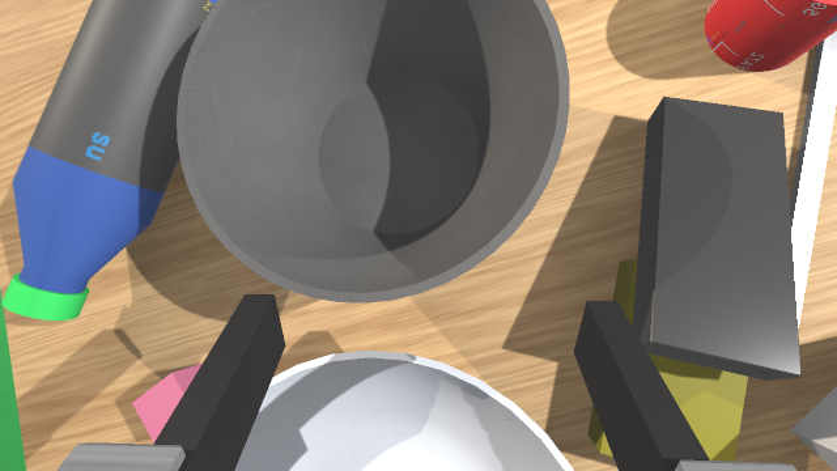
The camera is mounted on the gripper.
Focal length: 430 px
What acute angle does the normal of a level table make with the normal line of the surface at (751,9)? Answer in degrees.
90
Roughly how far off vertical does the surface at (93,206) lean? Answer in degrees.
39
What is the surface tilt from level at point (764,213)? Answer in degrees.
17
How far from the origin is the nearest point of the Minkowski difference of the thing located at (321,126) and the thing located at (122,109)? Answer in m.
0.040
